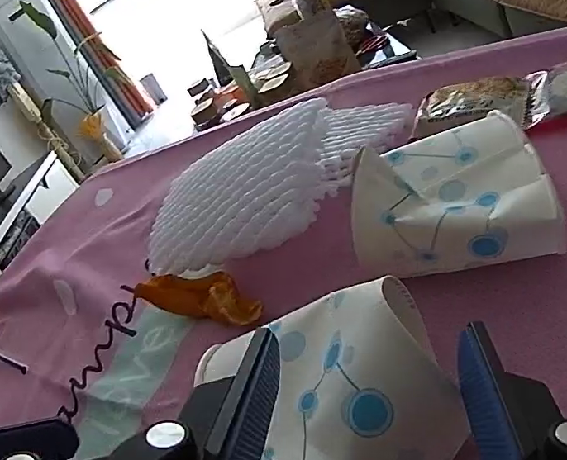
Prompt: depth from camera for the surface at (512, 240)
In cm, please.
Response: about 14.3 cm

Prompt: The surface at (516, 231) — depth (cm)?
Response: about 14.1 cm

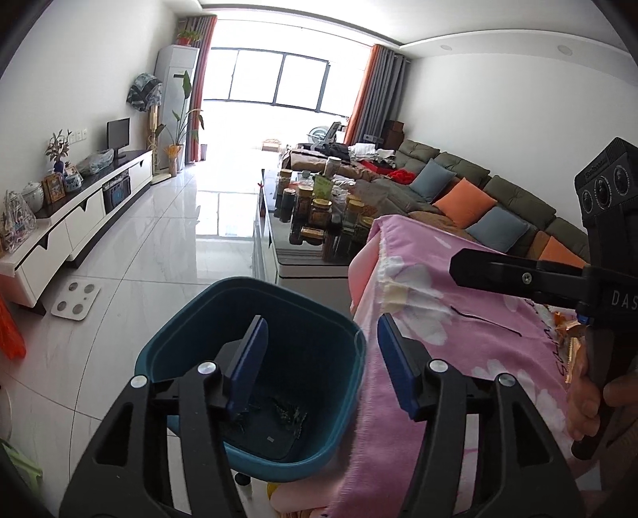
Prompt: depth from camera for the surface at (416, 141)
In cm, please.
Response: about 275.2 cm

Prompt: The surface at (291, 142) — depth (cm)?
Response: about 398.6 cm

